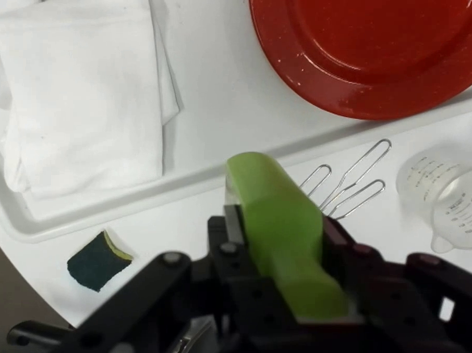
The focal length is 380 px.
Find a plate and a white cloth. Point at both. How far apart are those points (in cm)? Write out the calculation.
Plate: at (377, 58), depth ≈ 36.8 cm
White cloth: at (79, 52), depth ≈ 35.9 cm
Gap across the image ≈ 28.4 cm
Depth gap = 36.8 - 35.9 = 0.9 cm
Straight-line distance = √(gap across the image² + depth gap²) = √(28.4² + 0.9²) = 28.4 cm
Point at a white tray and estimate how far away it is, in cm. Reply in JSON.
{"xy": [243, 115], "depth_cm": 39.8}
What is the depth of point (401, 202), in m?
0.427
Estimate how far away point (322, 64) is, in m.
0.365
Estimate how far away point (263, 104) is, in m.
0.393
